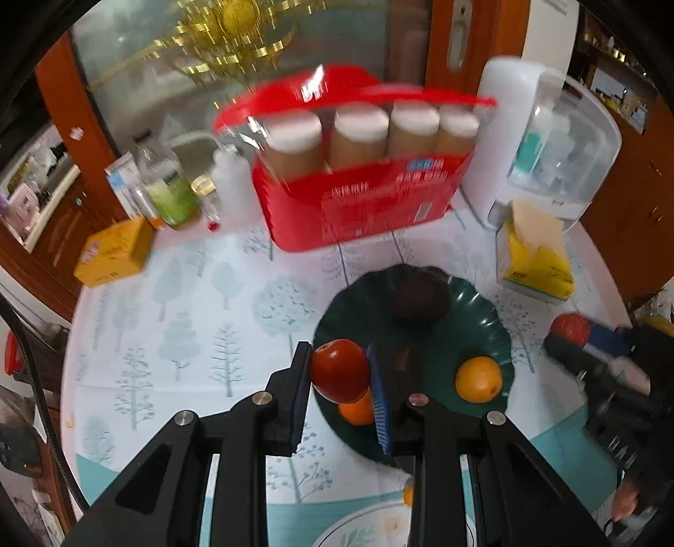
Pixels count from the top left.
* **point (506, 440) depth (inches):** 2.1
* **point (499, 151) depth (inches):** 10.6
* **point (269, 73) depth (inches):** 11.8
* **point (440, 410) depth (inches):** 2.8
* **point (153, 213) depth (inches):** 14.5
